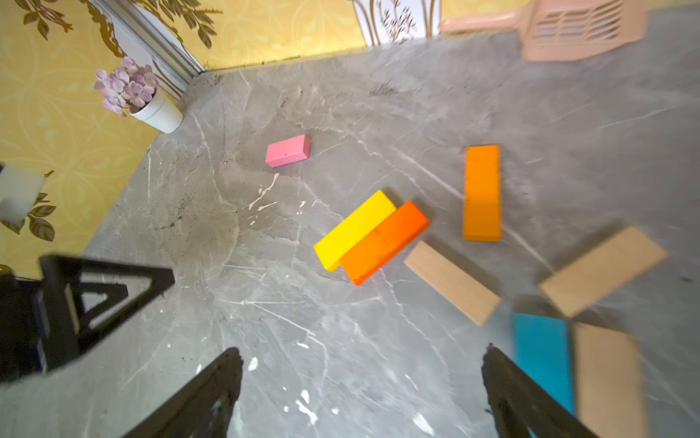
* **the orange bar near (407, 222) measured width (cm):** 3.0
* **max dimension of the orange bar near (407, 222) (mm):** 88
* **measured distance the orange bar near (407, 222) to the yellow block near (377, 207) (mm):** 33
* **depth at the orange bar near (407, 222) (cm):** 23.2
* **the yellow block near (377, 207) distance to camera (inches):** 9.8
